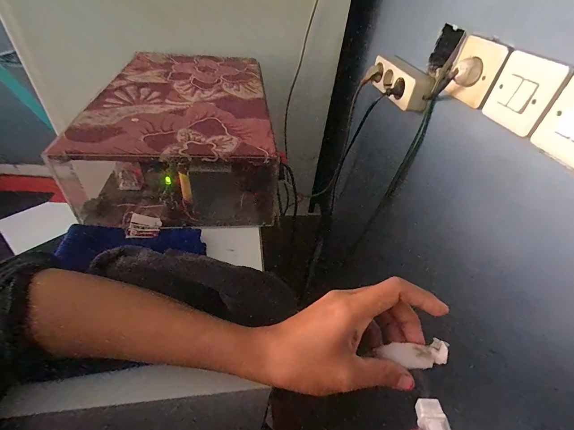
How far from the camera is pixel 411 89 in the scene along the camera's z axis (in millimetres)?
494

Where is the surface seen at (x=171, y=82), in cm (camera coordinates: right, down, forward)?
(-19.9, -22.8, 48.5)

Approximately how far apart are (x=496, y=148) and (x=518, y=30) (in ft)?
0.468

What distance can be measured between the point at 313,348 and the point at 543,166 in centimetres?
34.4

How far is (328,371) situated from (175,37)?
4.536 ft

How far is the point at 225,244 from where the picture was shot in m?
0.373

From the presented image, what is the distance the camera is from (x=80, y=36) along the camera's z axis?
730 millimetres

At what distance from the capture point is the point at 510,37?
1.187 feet

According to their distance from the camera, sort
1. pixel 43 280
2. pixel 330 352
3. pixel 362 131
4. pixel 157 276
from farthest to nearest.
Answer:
1. pixel 362 131
2. pixel 157 276
3. pixel 43 280
4. pixel 330 352

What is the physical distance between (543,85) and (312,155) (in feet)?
1.880

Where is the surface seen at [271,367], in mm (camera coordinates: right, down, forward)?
(-12, 112, 207)

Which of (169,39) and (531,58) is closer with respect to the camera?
(531,58)

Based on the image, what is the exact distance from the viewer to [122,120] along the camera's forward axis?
1.195 ft

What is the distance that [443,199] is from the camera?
483 millimetres

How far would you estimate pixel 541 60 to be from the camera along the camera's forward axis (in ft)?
1.056

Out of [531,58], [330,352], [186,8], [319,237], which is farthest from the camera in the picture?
[186,8]

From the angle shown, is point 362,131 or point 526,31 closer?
point 526,31

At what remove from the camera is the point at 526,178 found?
35.0 cm

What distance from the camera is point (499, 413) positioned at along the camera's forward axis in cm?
34.8

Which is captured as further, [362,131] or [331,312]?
[362,131]

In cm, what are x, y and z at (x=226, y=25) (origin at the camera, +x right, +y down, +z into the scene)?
(-28.8, -90.0, 134.1)

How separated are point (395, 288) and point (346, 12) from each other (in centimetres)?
66.2

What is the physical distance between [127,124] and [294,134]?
0.491m
